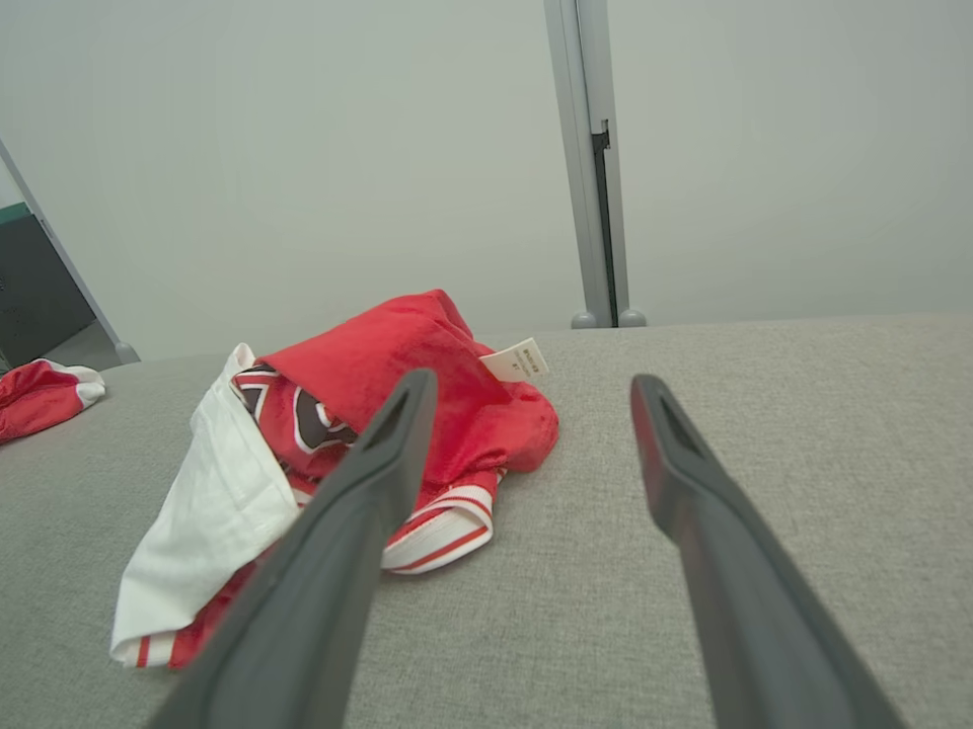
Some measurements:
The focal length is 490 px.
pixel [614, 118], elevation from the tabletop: 139 mm.
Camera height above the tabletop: 194 mm.
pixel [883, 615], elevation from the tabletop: 0 mm.
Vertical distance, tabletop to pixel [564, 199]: 50 mm.
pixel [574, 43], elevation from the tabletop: 226 mm.
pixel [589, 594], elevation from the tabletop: 0 mm.
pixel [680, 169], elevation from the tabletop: 72 mm.
